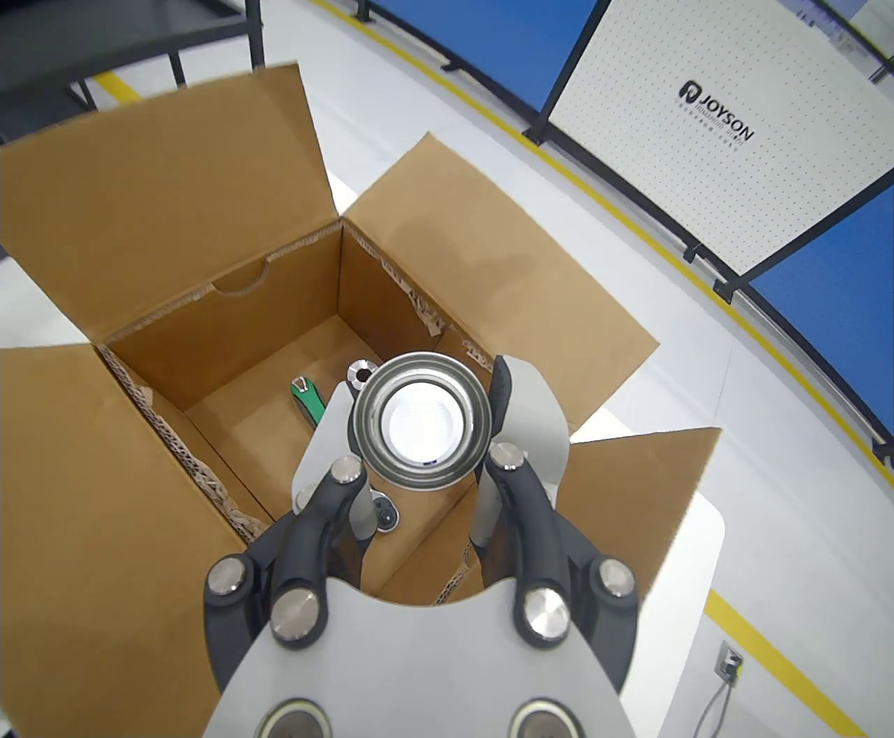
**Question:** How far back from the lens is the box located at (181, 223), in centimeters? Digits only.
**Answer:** 23.7

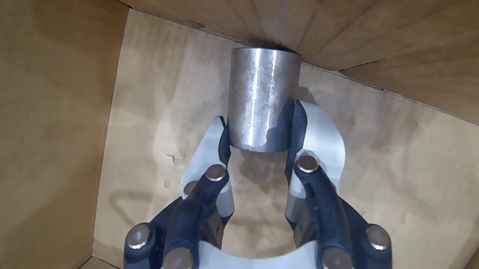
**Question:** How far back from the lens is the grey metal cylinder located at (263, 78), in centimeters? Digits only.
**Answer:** 11.0

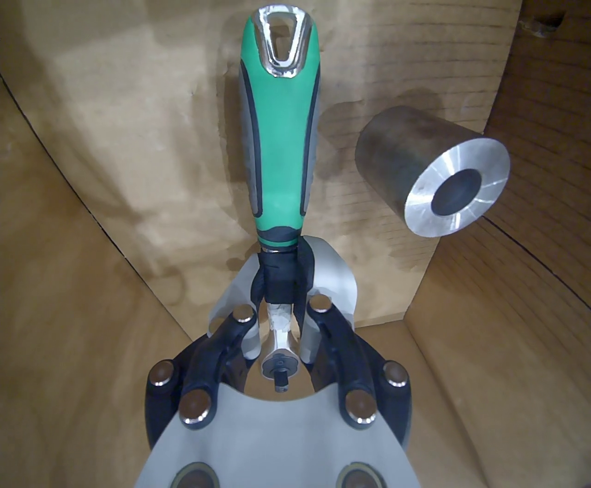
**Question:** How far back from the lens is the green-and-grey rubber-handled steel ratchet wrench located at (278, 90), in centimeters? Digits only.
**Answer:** 6.9

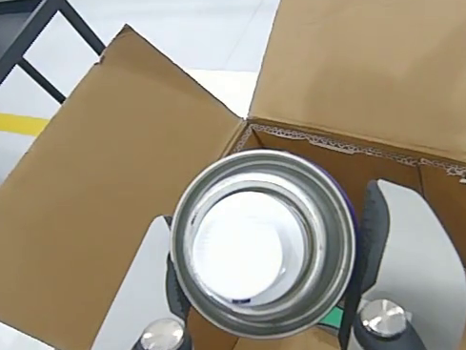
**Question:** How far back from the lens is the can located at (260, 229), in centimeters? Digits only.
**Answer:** 9.1

